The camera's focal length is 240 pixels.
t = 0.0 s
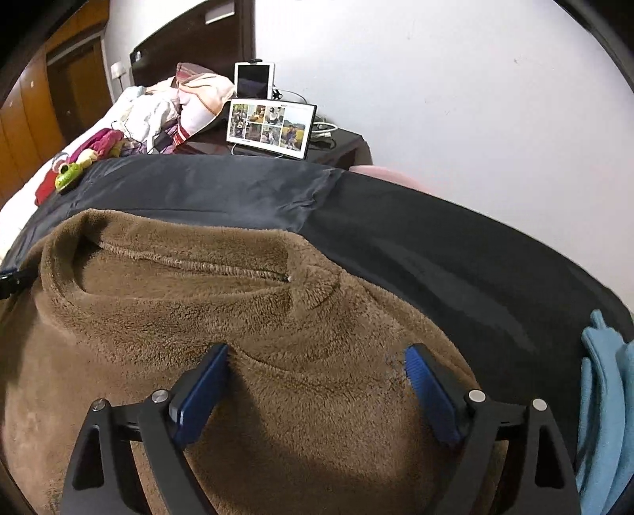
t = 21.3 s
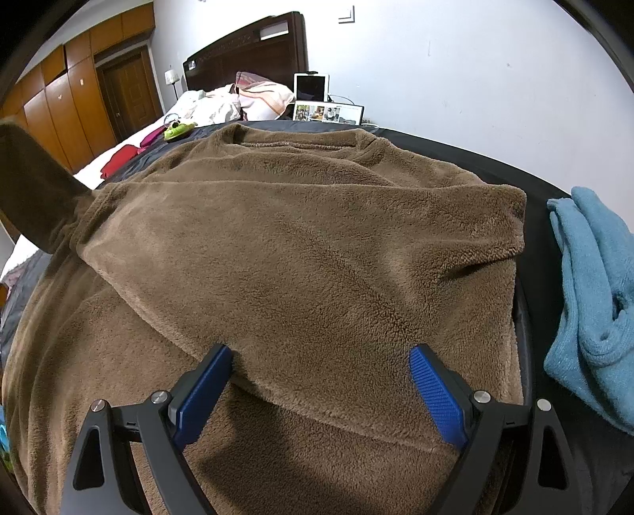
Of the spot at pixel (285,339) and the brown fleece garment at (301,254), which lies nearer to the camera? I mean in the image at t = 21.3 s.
the spot at pixel (285,339)
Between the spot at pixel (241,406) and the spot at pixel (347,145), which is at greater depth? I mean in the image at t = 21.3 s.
the spot at pixel (347,145)
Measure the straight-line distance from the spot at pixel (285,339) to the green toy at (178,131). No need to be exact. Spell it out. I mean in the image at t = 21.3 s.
fifty-eight centimetres
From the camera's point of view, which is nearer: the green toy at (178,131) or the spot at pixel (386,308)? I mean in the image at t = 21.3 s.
the spot at pixel (386,308)
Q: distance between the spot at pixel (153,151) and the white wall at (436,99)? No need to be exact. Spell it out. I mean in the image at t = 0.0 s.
ninety-eight centimetres
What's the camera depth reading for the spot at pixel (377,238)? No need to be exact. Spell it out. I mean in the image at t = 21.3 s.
fourteen centimetres
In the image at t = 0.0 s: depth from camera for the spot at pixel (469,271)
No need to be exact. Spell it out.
fifteen centimetres
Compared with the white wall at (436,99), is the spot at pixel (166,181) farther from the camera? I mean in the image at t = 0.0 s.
nope
